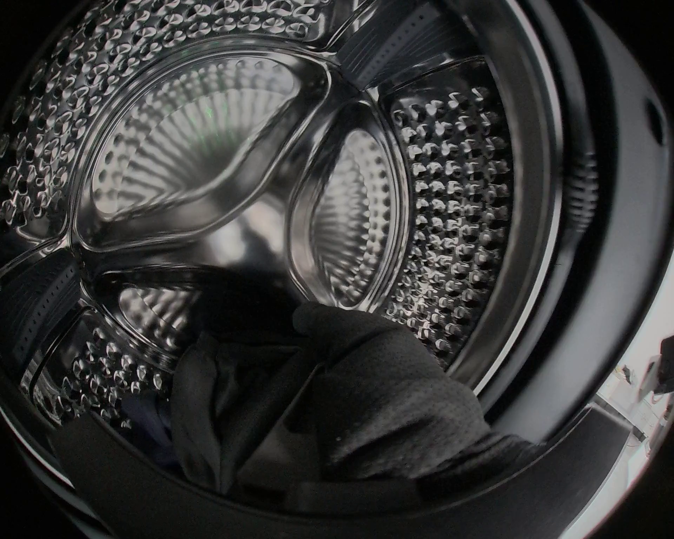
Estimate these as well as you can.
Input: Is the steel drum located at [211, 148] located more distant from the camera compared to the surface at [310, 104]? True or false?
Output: false
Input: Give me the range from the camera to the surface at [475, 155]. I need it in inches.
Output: 7
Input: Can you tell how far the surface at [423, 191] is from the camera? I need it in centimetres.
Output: 26
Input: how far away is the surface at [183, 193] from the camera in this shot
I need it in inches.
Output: 6
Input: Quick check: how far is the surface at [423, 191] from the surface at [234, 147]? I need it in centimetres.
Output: 27
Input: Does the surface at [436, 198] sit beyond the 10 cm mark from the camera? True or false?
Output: true
